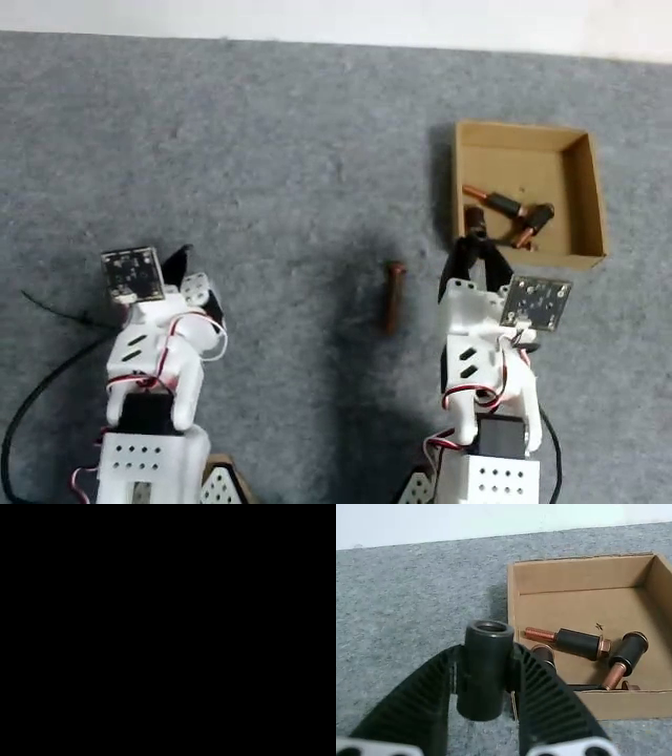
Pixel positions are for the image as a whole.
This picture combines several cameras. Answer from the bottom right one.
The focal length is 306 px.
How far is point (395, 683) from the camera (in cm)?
25.2
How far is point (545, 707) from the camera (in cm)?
8.9
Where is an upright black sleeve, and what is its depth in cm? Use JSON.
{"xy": [483, 661], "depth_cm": 11.5}
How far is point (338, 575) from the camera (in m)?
0.394
